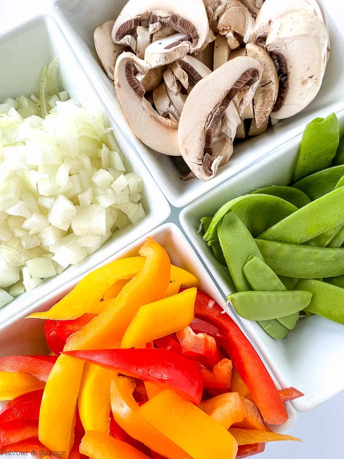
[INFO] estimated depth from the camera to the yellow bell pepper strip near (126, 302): 23.0 centimetres
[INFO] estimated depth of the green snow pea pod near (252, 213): 25.8 centimetres
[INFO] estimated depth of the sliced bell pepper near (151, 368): 21.7 centimetres
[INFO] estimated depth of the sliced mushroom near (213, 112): 25.2 centimetres
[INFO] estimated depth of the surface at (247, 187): 26.9 centimetres
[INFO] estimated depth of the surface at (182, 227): 26.0 centimetres
